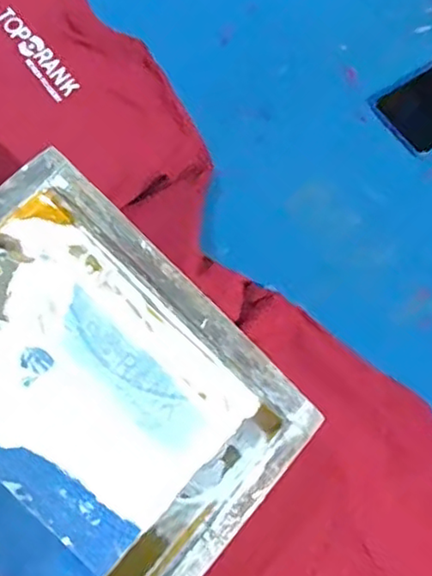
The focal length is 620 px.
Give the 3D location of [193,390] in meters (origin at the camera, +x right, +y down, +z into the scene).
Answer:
(-0.018, 0.079, 0.494)

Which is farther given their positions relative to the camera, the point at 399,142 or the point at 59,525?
the point at 399,142

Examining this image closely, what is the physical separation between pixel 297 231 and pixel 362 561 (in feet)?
0.894

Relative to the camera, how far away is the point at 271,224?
0.570m

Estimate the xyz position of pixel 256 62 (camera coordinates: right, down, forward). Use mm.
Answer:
(42, -237, 638)

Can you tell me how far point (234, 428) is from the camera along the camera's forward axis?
0.497 m

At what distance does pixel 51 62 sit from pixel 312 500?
0.481 meters

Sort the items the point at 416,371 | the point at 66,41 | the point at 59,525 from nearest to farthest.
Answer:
the point at 59,525, the point at 416,371, the point at 66,41

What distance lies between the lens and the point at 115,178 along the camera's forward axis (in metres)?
0.581

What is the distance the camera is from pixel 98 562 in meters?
0.458

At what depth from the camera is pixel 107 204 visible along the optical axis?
0.464 metres

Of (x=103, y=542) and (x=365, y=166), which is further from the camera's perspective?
(x=365, y=166)

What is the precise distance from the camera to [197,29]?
0.646 metres

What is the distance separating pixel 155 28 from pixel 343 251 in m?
0.308

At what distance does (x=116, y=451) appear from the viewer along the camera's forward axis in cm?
47.6

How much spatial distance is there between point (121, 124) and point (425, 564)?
18.03 inches

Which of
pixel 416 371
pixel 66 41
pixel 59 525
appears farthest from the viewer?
pixel 66 41

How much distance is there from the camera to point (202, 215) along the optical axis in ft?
1.848

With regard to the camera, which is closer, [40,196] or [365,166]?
[40,196]

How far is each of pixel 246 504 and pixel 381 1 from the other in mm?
552

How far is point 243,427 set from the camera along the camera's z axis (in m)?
0.502

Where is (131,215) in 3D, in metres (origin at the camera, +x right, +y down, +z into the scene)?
(-0.078, -0.067, 0.562)

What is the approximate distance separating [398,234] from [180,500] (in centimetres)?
30.6
